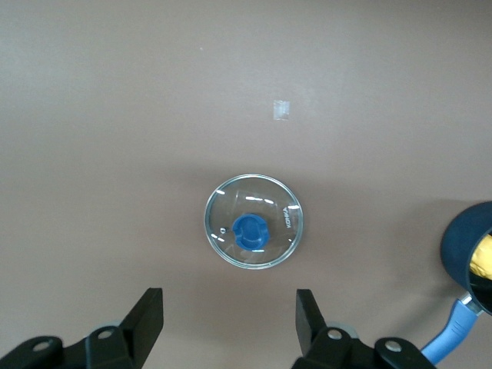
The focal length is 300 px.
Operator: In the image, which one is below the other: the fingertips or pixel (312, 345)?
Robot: Pixel (312, 345) appears below the fingertips in the image.
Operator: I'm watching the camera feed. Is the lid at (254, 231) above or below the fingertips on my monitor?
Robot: The lid at (254, 231) appears above the fingertips in the photo.
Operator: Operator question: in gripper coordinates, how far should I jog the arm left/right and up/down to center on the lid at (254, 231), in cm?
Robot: Shift 1.9 cm to the right and 3.2 cm down.
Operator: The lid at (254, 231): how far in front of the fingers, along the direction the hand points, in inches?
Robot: That'd be 11.8 in.
